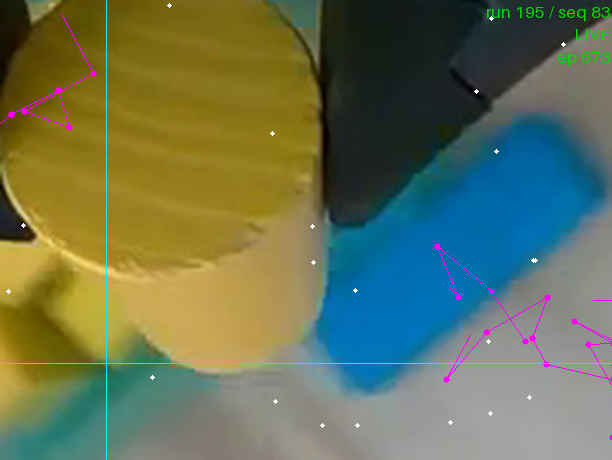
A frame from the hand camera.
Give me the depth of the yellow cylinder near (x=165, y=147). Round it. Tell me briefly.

Close to 0.09 metres.

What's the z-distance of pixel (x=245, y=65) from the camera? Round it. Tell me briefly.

0.09 metres, roughly.

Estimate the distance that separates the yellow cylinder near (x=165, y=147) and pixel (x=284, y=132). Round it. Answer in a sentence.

My estimate is 0.01 metres.

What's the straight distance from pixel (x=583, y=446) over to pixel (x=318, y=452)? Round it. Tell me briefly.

Looks like 0.07 metres.

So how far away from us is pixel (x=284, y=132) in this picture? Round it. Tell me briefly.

0.09 metres, roughly.

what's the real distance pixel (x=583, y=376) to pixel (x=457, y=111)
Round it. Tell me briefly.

Around 0.16 metres.

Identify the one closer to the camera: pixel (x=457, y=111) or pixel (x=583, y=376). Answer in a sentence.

Pretty sure it's pixel (x=457, y=111).

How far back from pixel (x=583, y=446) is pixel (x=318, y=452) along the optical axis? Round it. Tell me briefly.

Around 0.03 metres, I think.

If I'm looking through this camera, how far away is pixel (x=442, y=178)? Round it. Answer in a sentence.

It's 0.24 metres away.

